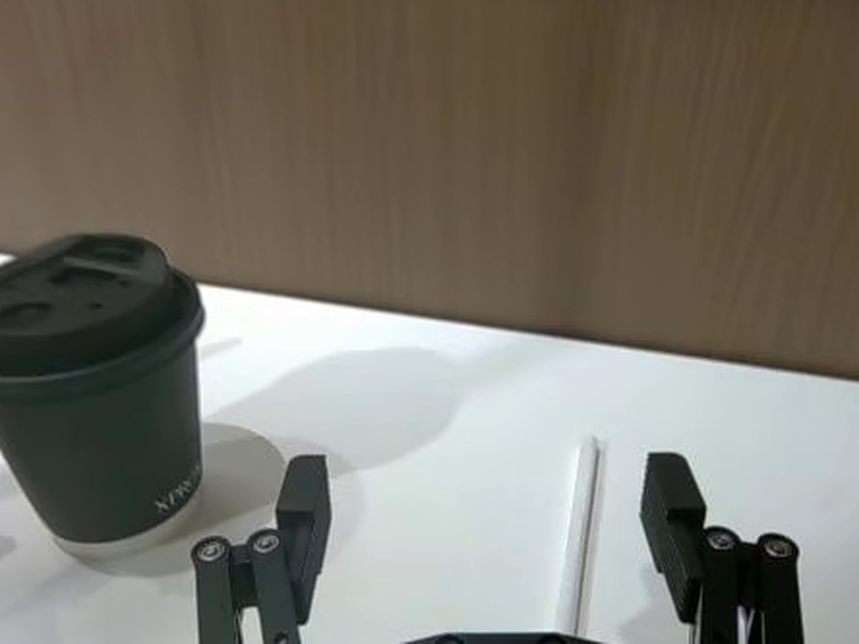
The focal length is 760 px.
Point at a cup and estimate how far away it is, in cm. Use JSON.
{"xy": [68, 343], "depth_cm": 24.3}
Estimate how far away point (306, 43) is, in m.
0.401
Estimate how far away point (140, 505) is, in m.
0.285
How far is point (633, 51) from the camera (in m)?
0.356
